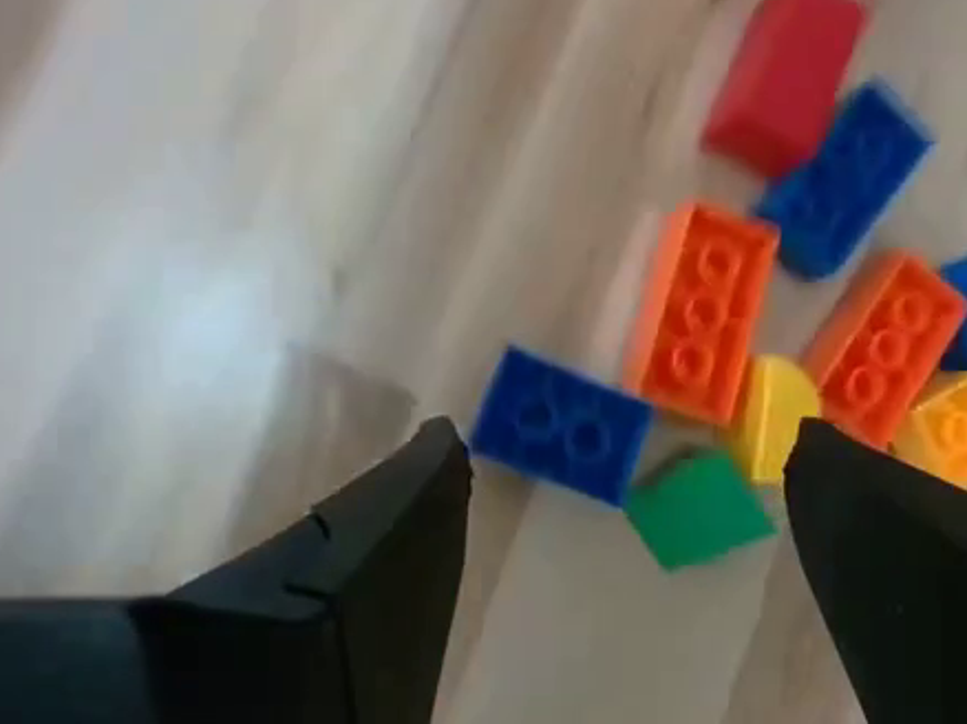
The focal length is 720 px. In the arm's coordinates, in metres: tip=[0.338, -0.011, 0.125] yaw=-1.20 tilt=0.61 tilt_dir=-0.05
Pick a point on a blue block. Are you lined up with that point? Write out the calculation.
Blue block: pixel (564, 427)
Going straight down, the gripper lands at: (507, 466)
Gap right in the image ≈ 0.016 m
Gap up in the image ≈ 0.011 m
Image right, in the arm's axes = (cos(yaw), sin(yaw)) = (cos(-1.20), sin(-1.20)) = (0.362, -0.932)
Image up, in the arm's axes = (-sin(yaw), cos(yaw)) = (0.932, 0.362)
Move = gap right * image right + gap up * image up = 0.016 * (0.362, -0.932) + 0.011 * (0.932, 0.362) = (0.016, -0.011) m
Target = tip + move = (0.338, -0.011) + (0.016, -0.011) = (0.354, -0.022) m
Distance to move = sqrt(0.016^2 + (-0.011)^2) = 0.019 m
Lined up (within 0.02 m)? 0.019 < 0.02, so yes
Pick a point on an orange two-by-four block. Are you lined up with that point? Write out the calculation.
Orange two-by-four block: pixel (687, 358)
Going straight down, the gripper lands at: (507, 466)
Gap right in the image ≈ 0.056 m
Gap up in the image ≈ 0.033 m
Image right, in the arm's axes = (cos(yaw), sin(yaw)) = (cos(-1.20), sin(-1.20)) = (0.362, -0.932)
Image up, in the arm's axes = (-sin(yaw), cos(yaw)) = (0.932, 0.362)
Move = gap right * image right + gap up * image up = 0.056 * (0.362, -0.932) + 0.033 * (0.932, 0.362) = (0.051, -0.040) m
Target = tip + move = (0.338, -0.011) + (0.051, -0.040) = (0.389, -0.051) m
Distance to move = sqrt(0.051^2 + (-0.040)^2) = 0.065 m
Lined up (within 0.02 m)? 0.065 >= 0.02, so no
